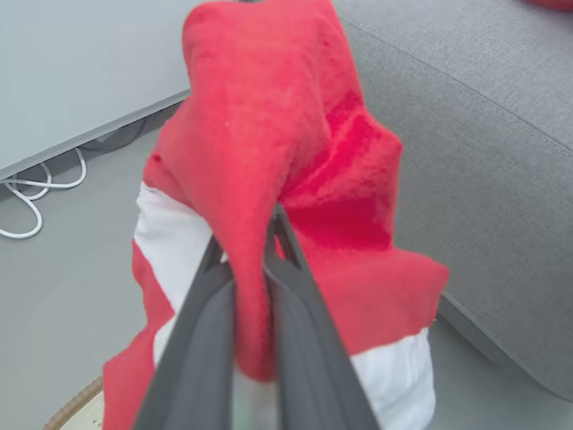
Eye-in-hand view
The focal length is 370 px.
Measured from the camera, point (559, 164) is 12.1in away.
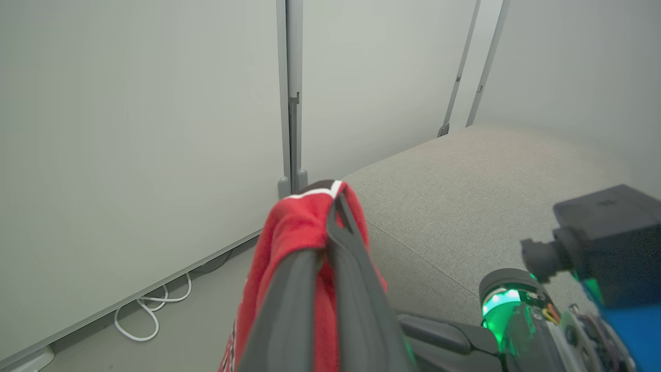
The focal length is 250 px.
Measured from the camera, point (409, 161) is 26.8in away.
